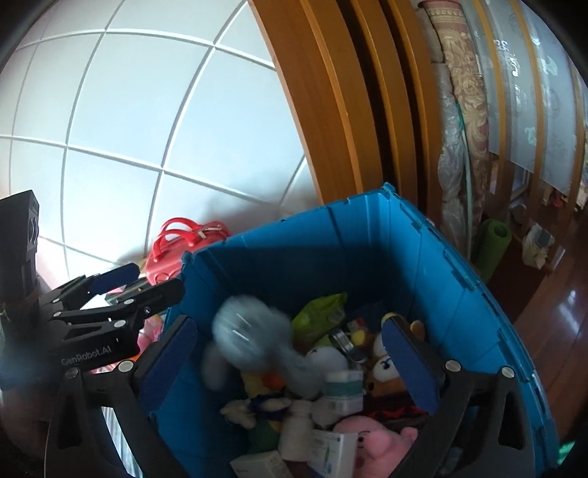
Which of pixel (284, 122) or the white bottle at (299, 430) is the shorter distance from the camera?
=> Between pixel (284, 122) and the white bottle at (299, 430), the one that comes first in depth is the white bottle at (299, 430).
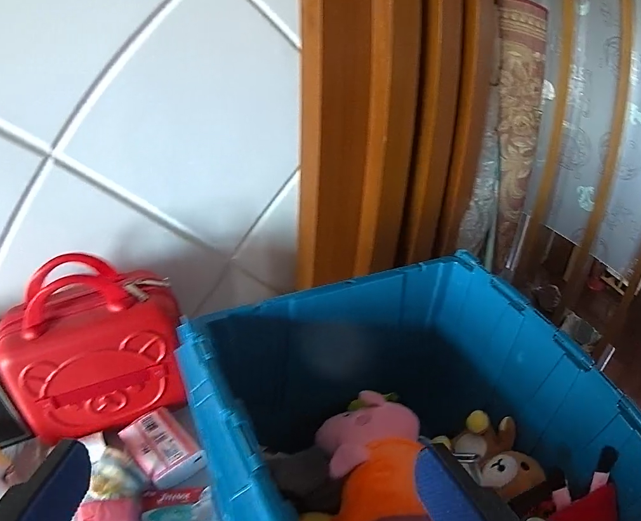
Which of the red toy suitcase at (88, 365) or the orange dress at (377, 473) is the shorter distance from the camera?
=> Between the red toy suitcase at (88, 365) and the orange dress at (377, 473), the one that comes first in depth is the orange dress.
